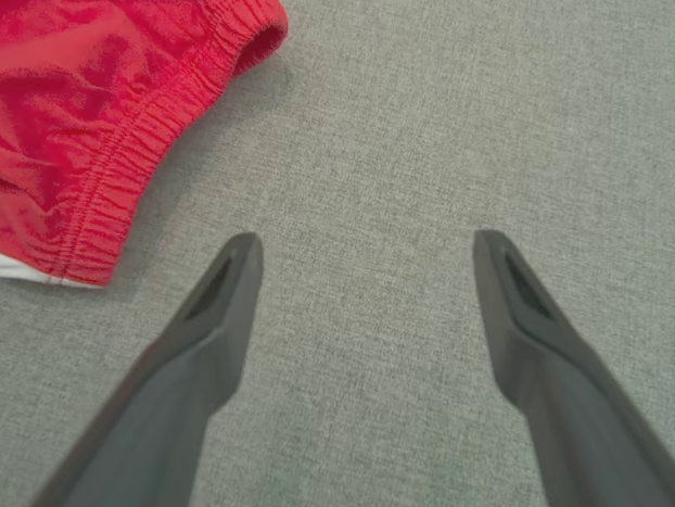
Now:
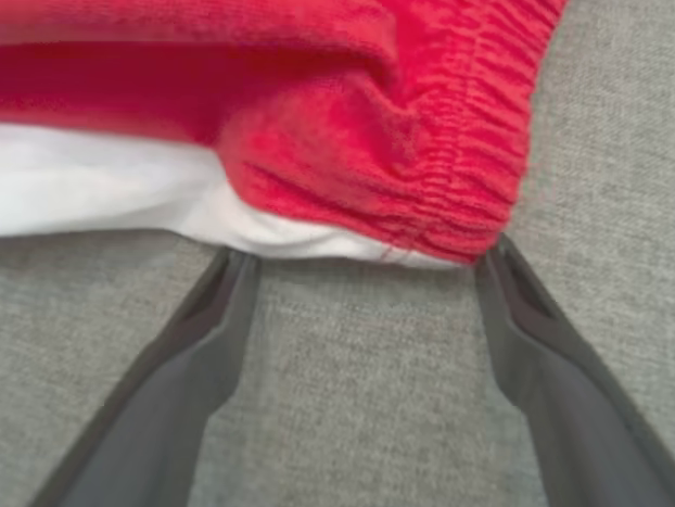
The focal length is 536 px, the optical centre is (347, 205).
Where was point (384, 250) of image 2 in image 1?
[47, 277]
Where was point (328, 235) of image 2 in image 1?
[16, 265]
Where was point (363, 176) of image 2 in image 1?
[23, 242]
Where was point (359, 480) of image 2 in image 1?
[28, 399]
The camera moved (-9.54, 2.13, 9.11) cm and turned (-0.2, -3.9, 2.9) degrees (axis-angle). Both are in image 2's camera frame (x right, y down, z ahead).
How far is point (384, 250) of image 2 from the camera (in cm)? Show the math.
In image 1: (47, 277)
Lens distortion: small
Corrected for the turn = (47, 277) rotated by (0.2, 3.9, -2.9) degrees = (97, 286)
Parallax in x = 97 - 384 = -287 px
Pixels from centre = 97 - 347 = -250 px
Depth = (focal length · move right - pixels from centre · move ahead) / parallax = (536 · (-9.54) - (-250) · 9.11) / (-287) = (-5113.44 - (-2277.5)) / (-287) = -2835.94 / (-287) = 9.9 cm
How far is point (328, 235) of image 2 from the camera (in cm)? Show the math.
In image 1: (16, 265)
Lens distortion: small
Corrected for the turn = (16, 265) rotated by (0.2, 3.9, -2.9) degrees = (68, 276)
Parallax in x = 68 - 328 = -260 px
Pixels from centre = 68 - 347 = -279 px
Depth = (focal length · move right - pixels from centre · move ahead) / parallax = (536 · (-9.54) - (-279) · 9.11) / (-260) = (-5113.44 - (-2541.69)) / (-260) = -2571.75 / (-260) = 9.9 cm
